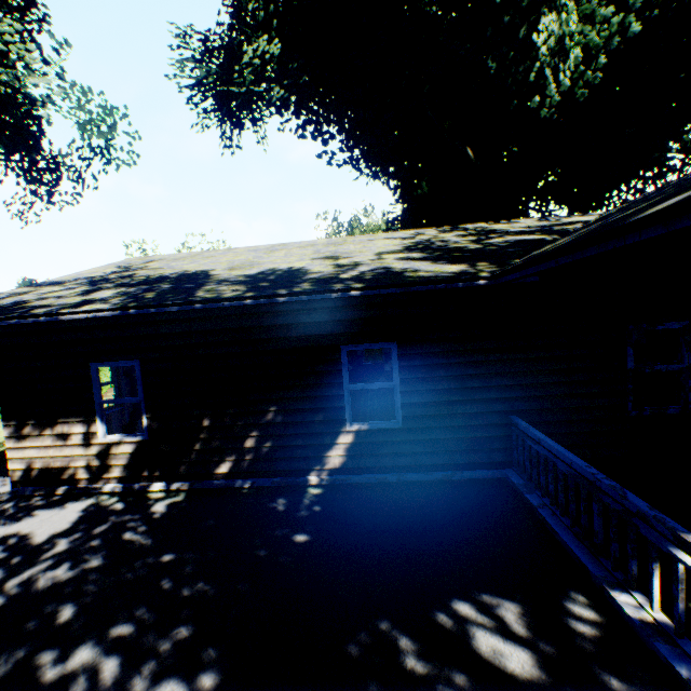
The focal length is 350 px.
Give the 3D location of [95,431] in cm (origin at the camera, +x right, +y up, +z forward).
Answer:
(-504, -173, 696)

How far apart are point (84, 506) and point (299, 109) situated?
1920 cm

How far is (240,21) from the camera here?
1404 centimetres

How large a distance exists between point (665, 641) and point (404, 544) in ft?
8.66

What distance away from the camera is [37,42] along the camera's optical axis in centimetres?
1172

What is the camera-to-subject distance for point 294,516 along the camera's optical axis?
5.65 m

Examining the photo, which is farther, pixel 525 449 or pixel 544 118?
pixel 544 118

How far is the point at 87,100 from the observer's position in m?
17.0

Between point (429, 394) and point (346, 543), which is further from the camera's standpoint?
point (429, 394)

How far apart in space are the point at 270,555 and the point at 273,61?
18181 millimetres

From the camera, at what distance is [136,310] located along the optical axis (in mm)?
5426

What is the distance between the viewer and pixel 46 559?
5.00 m

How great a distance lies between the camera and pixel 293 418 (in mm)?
6609

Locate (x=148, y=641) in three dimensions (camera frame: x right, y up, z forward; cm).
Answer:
(-201, -302, 353)

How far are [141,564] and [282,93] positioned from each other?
1660cm

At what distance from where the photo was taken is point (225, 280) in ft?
21.4

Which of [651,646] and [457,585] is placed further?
[457,585]

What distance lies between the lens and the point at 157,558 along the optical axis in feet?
15.9

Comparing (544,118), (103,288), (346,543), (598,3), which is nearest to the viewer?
(346,543)

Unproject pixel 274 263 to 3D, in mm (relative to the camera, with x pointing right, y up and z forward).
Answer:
(-1582, 1823, 7727)

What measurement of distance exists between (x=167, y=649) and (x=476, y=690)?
290 cm

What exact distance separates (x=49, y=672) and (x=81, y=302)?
4.94 metres

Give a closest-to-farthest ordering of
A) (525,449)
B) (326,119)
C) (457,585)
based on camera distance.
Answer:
(457,585) < (525,449) < (326,119)
